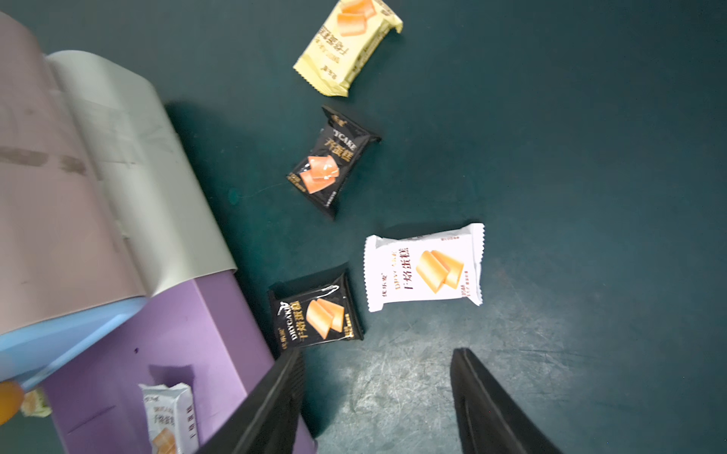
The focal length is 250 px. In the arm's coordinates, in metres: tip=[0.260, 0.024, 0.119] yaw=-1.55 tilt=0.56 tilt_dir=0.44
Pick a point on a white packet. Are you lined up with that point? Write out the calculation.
White packet: pixel (423, 268)
Going straight down, the gripper lands at: (406, 303)
Error right in the image: about 0.013 m
Error up in the image: about 0.026 m
Image right, in the arm's axes = (cos(yaw), sin(yaw)) = (cos(-1.55), sin(-1.55)) = (0.021, -1.000)
Image up, in the arm's axes = (-sin(yaw), cos(yaw)) = (1.000, 0.021)
Move = error right * image right + error up * image up = 0.013 * (0.021, -1.000) + 0.026 * (1.000, 0.021) = (0.026, -0.012) m
New position = tip + move = (0.260, 0.024) + (0.026, -0.012) = (0.286, 0.012) m
Distance to move = sqrt(0.026^2 + (-0.012)^2) = 0.029 m
Lined up (within 0.02 m)? 0.029 >= 0.02, so no
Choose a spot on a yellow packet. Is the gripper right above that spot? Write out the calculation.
Yellow packet: pixel (345, 46)
Going straight down, the gripper lands at: (406, 303)
Error right in the image: about -0.045 m
Error up in the image: about 0.186 m
Image right, in the arm's axes = (cos(yaw), sin(yaw)) = (cos(-1.55), sin(-1.55)) = (0.021, -1.000)
Image up, in the arm's axes = (-sin(yaw), cos(yaw)) = (1.000, 0.021)
Move = error right * image right + error up * image up = -0.045 * (0.021, -1.000) + 0.186 * (1.000, 0.021) = (0.185, 0.049) m
New position = tip + move = (0.260, 0.024) + (0.185, 0.049) = (0.445, 0.073) m
Distance to move = sqrt(0.185^2 + 0.049^2) = 0.191 m
Lined up (within 0.02 m)? 0.191 >= 0.02, so no
